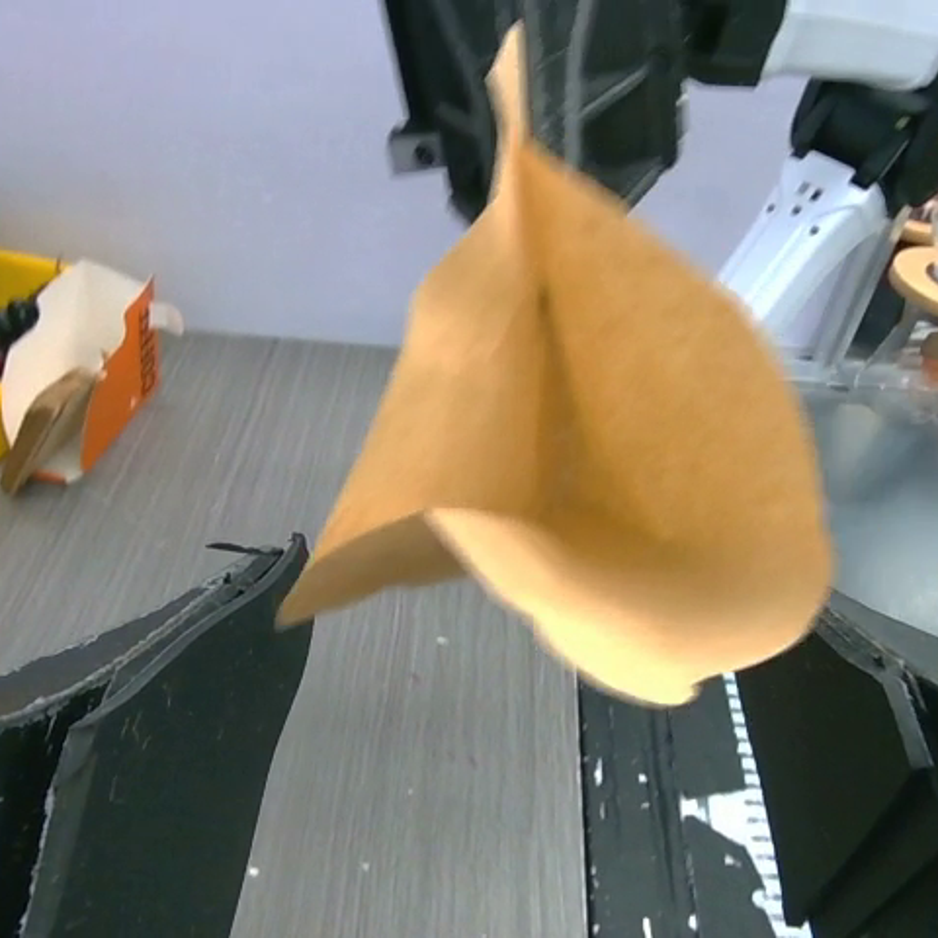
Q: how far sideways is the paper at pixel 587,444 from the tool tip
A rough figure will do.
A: 10 millimetres right
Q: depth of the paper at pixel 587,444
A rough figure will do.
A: about 106 millimetres
